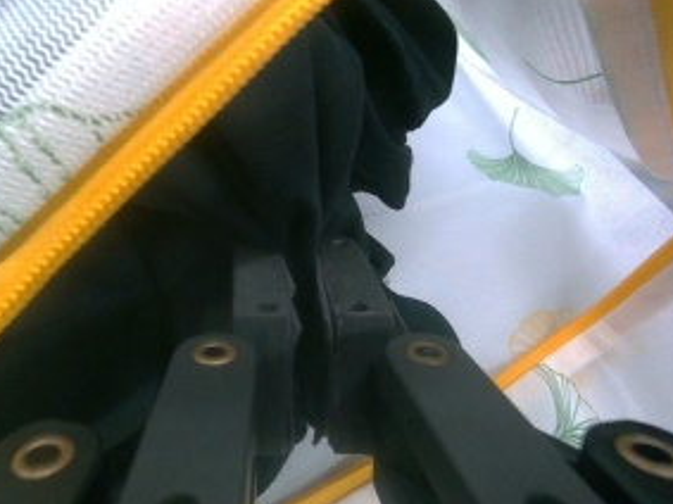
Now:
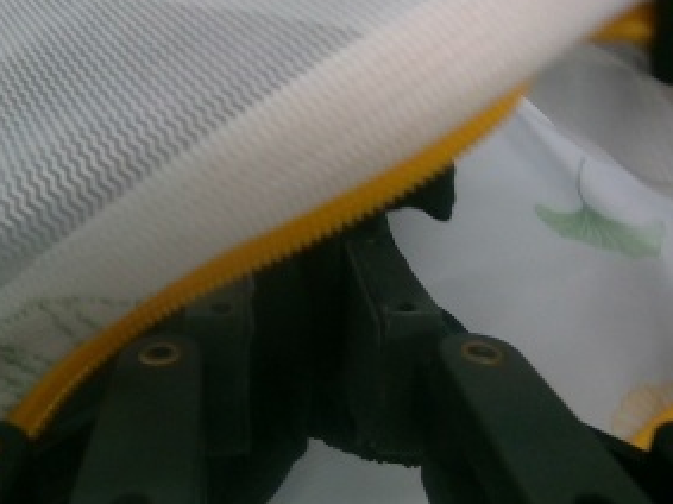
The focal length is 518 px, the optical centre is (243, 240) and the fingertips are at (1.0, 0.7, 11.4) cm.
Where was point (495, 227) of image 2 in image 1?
[429, 167]
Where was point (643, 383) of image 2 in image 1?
[543, 309]
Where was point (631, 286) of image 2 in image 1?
[548, 221]
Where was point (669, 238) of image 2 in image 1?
[587, 181]
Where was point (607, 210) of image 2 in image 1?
[535, 156]
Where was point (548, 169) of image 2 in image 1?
[482, 119]
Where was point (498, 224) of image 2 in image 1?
[431, 165]
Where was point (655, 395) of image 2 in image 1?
[551, 319]
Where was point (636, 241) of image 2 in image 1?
[558, 183]
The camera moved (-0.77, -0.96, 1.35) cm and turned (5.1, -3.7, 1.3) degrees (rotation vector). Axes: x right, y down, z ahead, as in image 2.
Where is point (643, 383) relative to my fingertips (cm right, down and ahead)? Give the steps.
Match in image 1: (543, 309)
Lens distortion: small
Without the rotation = (543, 309) rotated by (-5.1, 3.7, -1.3) degrees = (597, 353)
Parallax in x = 597 - 643 = -46 px
Pixels from centre = 597 - 243 = 354 px
Depth = (focal length · move right - pixels from centre · move ahead) / parallax = (518 · (-0.77) - 354 · 1.35) / (-46) = (-398.86 - 477.9) / (-46) = -876.76 / (-46) = 19.1 cm
Right of the camera ≈ 14.9 cm
Down from the camera ≈ 5.4 cm
From the fingertips = (right, down, depth) - fingertips = (14.9, 5.4, 19.1) - (1.0, 0.7, 11.4) = (13.9, 4.7, 7.7) cm
Between the fingers? no
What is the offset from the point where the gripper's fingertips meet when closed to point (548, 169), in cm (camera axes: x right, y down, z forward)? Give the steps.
Match in image 1: (482, 119)
Lens distortion: small
Without the rotation = (482, 119) rotated by (-5.1, 3.7, -1.3) degrees = (517, 158)
Parallax in x = 517 - 548 = -31 px
Pixels from centre = 517 - 243 = 274 px
Depth = (focal length · move right - pixels from centre · move ahead) / parallax = (518 · (-0.77) - 274 · 1.35) / (-31) = (-398.86 - 369.9) / (-31) = -768.76 / (-31) = 24.8 cm
Right of the camera = (x - centre x) · depth / focal length = (548 - 243) · 24.8 / 518 = 14.6 cm
Down from the camera = (y - centre y) · depth / focal length = (169 - 240) · 24.8 / 518 = -3.4 cm
From the fingertips = (right, down, depth) - fingertips = (14.6, -3.4, 24.8) - (1.0, 0.7, 11.4) = (13.6, -4.1, 13.4) cm
Between the fingers? no
